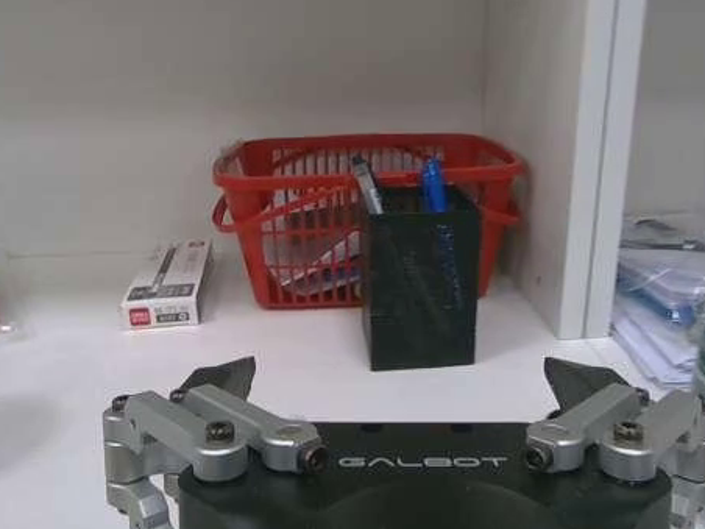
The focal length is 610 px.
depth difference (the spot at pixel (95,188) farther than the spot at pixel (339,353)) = 0.185 m
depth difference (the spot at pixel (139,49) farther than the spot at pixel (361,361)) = 0.149 m
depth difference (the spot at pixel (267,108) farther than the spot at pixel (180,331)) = 0.127 m
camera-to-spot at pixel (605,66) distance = 0.375 m
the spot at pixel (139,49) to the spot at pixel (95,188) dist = 0.148 m
